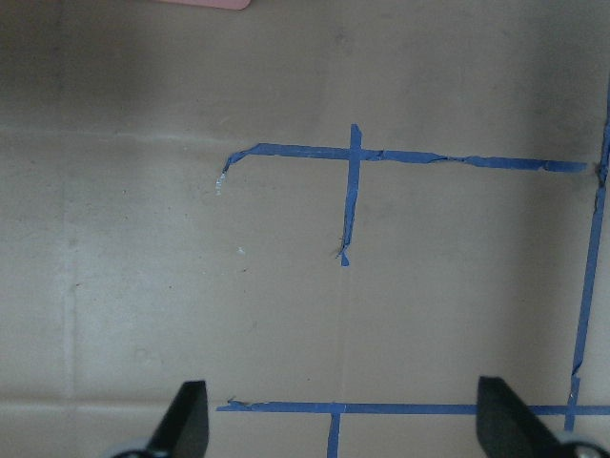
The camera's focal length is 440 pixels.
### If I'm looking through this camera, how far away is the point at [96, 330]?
40 centimetres.

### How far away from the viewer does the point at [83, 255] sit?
39 centimetres.

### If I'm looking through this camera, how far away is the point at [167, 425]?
12 centimetres.

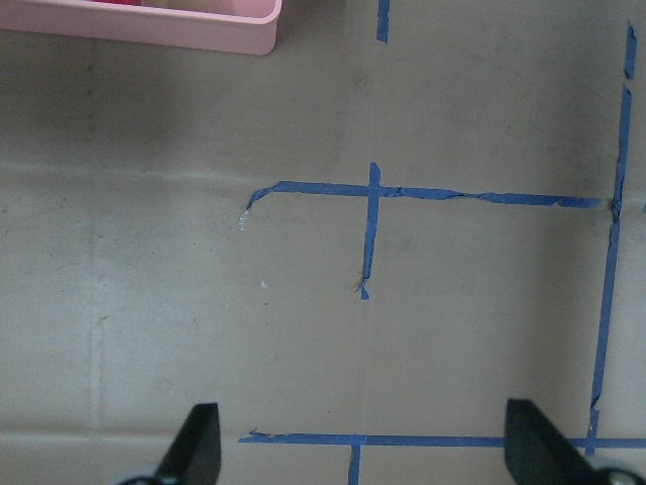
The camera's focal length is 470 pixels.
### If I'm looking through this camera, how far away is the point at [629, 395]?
47 centimetres.

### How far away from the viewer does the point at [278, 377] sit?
45 centimetres.

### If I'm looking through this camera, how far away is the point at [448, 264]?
45 centimetres.

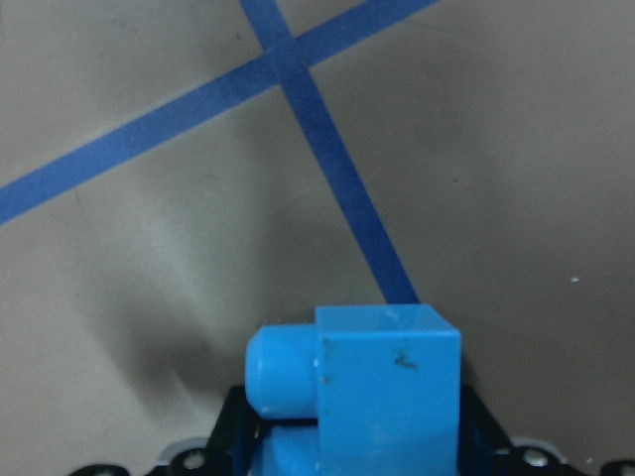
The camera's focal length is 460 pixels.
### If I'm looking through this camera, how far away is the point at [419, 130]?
15 centimetres.

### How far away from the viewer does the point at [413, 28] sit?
14 centimetres.

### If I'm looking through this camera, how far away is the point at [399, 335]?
11 centimetres.

